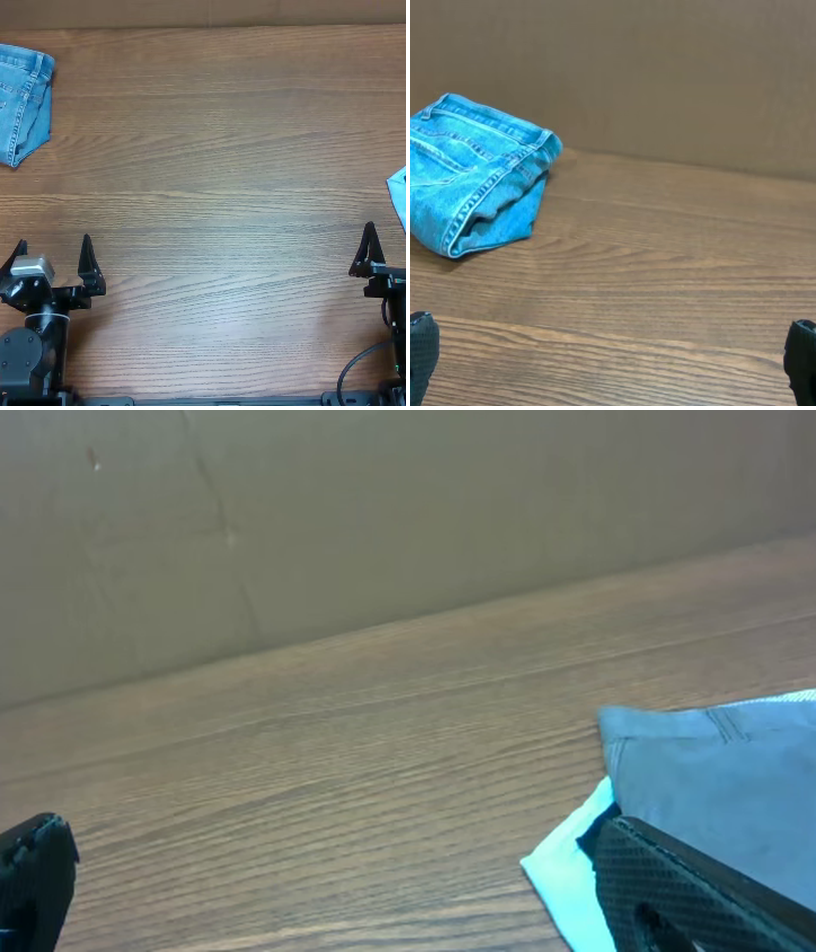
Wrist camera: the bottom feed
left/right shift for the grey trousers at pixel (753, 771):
Right: 22 cm
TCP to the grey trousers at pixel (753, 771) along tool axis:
17 cm
